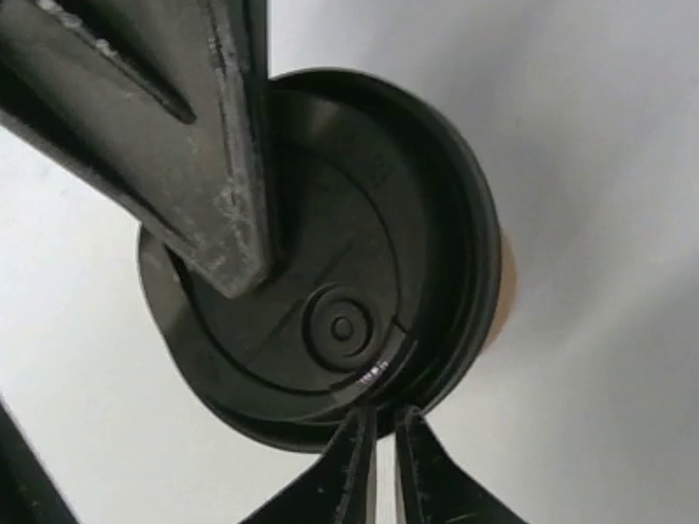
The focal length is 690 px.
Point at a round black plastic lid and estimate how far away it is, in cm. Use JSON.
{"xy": [374, 309], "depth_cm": 14.5}
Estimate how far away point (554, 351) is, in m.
0.228
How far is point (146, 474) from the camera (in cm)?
29.6
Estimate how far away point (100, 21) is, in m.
0.123
